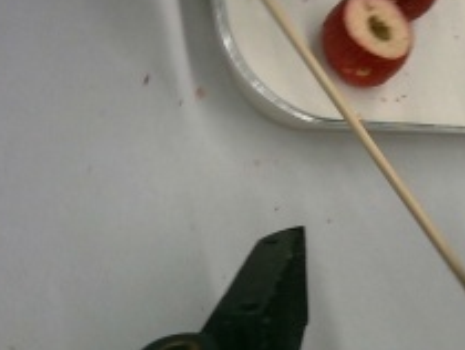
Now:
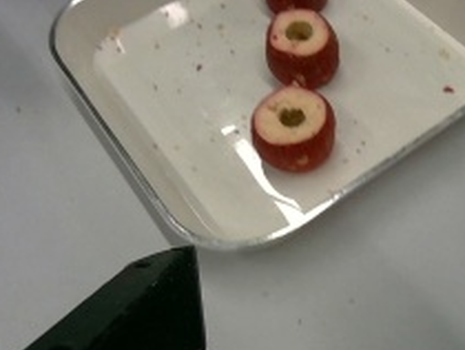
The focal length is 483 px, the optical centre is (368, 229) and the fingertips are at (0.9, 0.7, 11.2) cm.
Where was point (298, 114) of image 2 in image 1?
[384, 30]
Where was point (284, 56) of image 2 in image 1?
out of view
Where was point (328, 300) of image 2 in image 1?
[311, 205]
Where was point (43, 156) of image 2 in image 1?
out of view
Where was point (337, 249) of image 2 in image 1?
[339, 167]
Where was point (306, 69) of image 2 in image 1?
out of view
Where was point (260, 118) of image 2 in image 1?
[352, 6]
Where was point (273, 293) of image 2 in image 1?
[264, 167]
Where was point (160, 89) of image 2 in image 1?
out of view
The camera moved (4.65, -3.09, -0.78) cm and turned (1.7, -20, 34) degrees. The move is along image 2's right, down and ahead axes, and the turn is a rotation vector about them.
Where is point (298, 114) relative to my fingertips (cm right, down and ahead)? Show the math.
In image 1: (384, 30)
Lens distortion: small
Without the rotation = (384, 30) rotated by (-1.7, 20, -34) degrees = (433, 16)
Disparity in x = 433 − 298 = 135 px
Pixels from centre = 433 − 368 = 65 px
Depth = (focal length × move right − pixels from centre × move ahead) / disparity = (483 × 4.65 − 65 × (-0.78)) / 135 = (2245.95 − (-50.7)) / 135 = 2296.65 / 135 = 17.0 cm
Right of the camera = (x − centre x) × depth / focal length = (298 − 368) × 17.0 / 483 = -2.5 cm
Down from the camera = (y − centre y) × depth / focal length = (114 − 229) × 17.0 / 483 = -4.0 cm
Offset = (right, down, depth) − fingertips = (-2.5, -4.0, 17.0) − (0.9, 0.7, 11.2) = (-3.4, -4.7, 5.8) cm
Would the fingertips close on that exact spot? no
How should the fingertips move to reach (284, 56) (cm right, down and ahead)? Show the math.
In image 1: out of view, so can't triangulate
Depth ≈ 18.4 cm
Right of the camera = (x − centre x) × depth / focal length = (284 − 368) × 18.4 / 483 = -3.2 cm
Down from the camera = (y − centre y) × depth / focal length = (56 − 229) × 18.4 / 483 = -6.6 cm
Offset = (right, down, depth) − fingertips = (-3.2, -6.6, 18.4) − (0.9, 0.7, 11.2) = (-4.1, -7.3, 7.2) cm
Would the fingertips close on that exact spot? no
